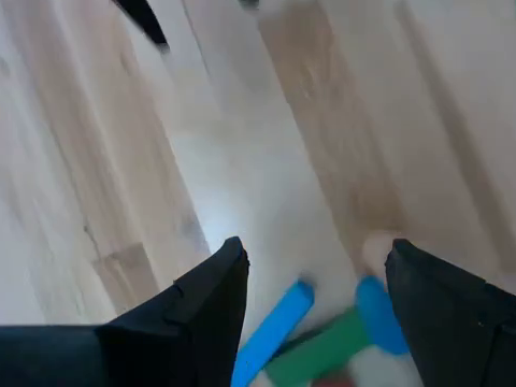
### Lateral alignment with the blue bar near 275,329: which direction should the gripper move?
left

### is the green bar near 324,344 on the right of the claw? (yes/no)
yes

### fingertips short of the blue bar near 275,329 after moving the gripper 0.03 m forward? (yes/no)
yes

